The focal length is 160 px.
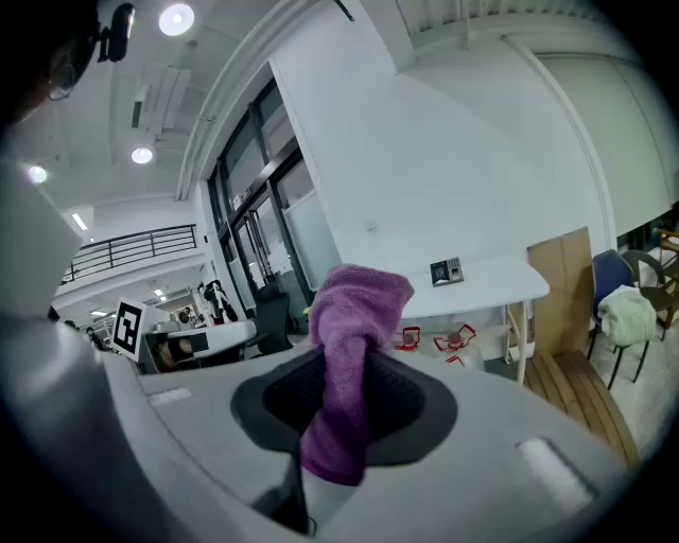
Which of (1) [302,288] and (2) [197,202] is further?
(2) [197,202]

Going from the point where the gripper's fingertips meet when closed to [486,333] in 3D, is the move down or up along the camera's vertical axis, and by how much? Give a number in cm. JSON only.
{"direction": "down", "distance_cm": 25.1}

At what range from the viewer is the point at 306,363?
8.0cm

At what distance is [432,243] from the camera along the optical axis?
104.3 centimetres

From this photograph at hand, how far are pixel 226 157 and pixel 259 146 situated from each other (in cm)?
157.5

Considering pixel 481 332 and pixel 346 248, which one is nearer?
pixel 481 332

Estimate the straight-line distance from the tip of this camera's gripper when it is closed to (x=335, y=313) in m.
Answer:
0.023

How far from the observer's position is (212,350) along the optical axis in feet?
0.451

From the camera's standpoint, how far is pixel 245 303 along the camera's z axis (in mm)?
3186

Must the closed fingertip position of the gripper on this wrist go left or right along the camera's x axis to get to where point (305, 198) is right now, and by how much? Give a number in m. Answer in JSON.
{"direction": "left", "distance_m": 0.447}

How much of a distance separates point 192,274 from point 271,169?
3975 millimetres

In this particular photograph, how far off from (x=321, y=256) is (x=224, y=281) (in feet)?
8.736

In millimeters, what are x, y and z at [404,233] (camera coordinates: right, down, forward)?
(460, -258, 1123)

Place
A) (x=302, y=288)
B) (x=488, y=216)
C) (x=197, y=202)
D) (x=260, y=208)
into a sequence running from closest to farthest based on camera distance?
(x=488, y=216) → (x=302, y=288) → (x=260, y=208) → (x=197, y=202)

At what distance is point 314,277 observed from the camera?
2059 mm

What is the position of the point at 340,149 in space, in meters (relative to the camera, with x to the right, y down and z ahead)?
(-0.019, -1.026, 1.187)

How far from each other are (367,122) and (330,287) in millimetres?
1509

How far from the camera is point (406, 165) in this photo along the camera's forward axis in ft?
3.252

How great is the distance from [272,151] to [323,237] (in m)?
1.612

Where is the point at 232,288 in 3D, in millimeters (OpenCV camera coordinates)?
(-2451, 452, 3182)

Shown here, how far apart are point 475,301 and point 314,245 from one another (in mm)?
1738

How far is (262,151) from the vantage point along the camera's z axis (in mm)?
1987

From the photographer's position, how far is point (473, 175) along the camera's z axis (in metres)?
0.795

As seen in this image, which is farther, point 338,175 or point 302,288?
point 302,288

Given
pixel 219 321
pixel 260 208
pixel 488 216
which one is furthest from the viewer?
pixel 219 321

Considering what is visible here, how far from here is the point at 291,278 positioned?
2.220 m

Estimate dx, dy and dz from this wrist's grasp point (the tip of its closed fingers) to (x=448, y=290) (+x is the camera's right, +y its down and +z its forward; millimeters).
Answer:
(479, 42, 531)
